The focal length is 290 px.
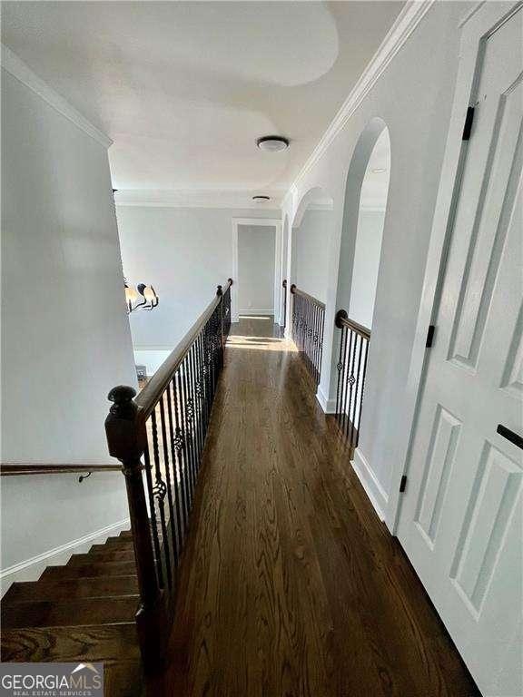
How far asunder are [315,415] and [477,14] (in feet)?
8.21

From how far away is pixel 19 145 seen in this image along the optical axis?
6.06ft

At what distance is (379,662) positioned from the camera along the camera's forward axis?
1040 mm

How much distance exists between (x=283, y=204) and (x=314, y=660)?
6.33 m

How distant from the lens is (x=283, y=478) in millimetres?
1927

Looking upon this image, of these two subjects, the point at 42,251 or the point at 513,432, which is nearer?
the point at 513,432

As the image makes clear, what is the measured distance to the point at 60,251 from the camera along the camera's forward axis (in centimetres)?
224

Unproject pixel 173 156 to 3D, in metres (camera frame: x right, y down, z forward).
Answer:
(-1.07, -2.34, 3.57)

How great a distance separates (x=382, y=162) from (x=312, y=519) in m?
4.12

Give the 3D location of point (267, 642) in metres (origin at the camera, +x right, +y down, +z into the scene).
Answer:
(0.02, 1.09, 1.09)

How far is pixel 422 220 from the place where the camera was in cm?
128

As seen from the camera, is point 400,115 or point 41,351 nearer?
point 400,115

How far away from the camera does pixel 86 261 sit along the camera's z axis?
262 cm

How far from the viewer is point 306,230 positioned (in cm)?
659

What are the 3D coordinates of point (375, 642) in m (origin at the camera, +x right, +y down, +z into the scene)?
(0.43, 1.10, 1.10)

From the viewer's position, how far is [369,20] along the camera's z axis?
54.3 inches

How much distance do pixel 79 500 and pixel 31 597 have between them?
93cm

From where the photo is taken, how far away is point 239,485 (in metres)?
1.86

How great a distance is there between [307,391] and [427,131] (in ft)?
8.20

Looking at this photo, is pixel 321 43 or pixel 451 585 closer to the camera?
pixel 451 585

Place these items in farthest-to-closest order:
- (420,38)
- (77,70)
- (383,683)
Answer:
(77,70)
(420,38)
(383,683)

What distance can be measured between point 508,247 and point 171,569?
1.69 metres

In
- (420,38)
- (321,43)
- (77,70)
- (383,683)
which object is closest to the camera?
(383,683)
